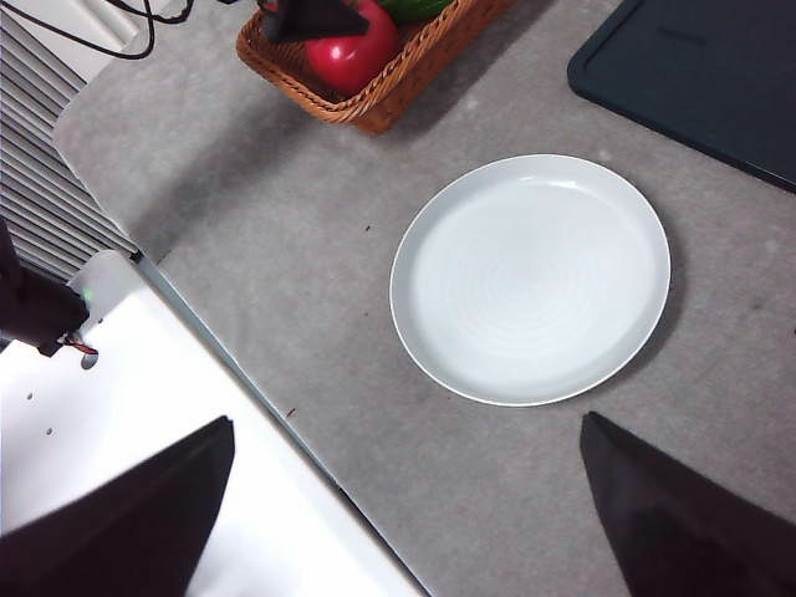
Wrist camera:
fingertip-to-white platform seen at (106,417) distance (centimeters): 45.0
fingertip-to-white plate seen at (531,277) distance (centimeters): 28.2
